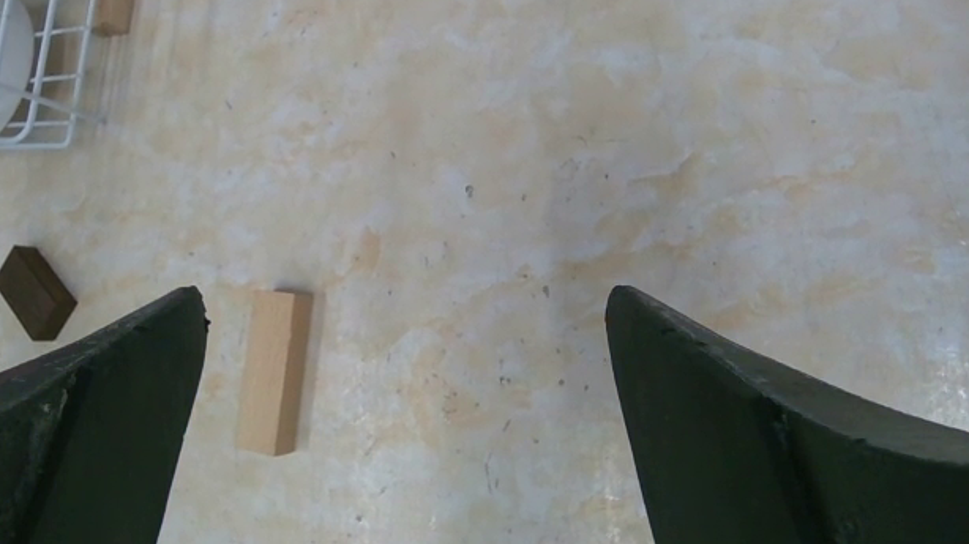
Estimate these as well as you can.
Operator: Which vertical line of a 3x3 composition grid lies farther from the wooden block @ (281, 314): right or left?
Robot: Right.
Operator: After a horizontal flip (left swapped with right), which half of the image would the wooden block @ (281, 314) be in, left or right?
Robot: Right.
